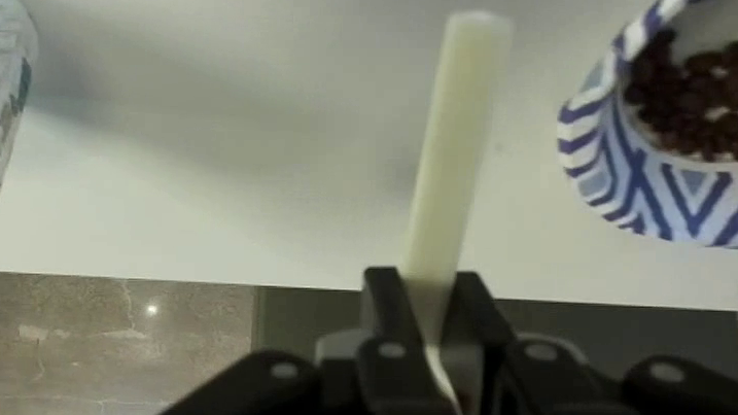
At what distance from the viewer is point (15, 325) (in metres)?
1.814

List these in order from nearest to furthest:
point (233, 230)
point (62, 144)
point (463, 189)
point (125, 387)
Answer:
1. point (463, 189)
2. point (62, 144)
3. point (233, 230)
4. point (125, 387)

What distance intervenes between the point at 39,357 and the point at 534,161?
1901mm

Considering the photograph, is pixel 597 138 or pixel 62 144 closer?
pixel 597 138

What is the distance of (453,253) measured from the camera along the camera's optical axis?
0.173 meters

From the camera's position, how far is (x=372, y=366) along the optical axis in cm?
12.3

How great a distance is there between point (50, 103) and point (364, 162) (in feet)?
0.451

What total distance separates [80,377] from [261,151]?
1.886 metres

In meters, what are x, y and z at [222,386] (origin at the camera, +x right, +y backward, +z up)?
(-0.022, -0.112, -0.027)

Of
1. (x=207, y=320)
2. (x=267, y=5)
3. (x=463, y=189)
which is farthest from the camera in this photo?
(x=207, y=320)

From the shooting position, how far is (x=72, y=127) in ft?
1.048

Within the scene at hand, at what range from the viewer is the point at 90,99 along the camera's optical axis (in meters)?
0.308

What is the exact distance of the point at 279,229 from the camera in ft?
1.207

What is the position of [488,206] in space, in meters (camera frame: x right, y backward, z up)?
(0.054, -0.357, 0.000)

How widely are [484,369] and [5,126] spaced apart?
0.612 ft

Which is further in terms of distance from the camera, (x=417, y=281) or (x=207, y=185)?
(x=207, y=185)

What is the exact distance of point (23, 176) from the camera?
1.118 feet

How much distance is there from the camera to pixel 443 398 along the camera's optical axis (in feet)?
0.355

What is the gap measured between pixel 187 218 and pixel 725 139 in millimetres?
235

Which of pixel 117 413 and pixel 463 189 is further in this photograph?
pixel 117 413

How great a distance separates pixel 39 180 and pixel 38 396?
1991mm

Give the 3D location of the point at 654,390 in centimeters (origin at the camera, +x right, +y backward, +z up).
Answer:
(4.3, -12.0, -2.8)

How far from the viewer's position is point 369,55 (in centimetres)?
29.5
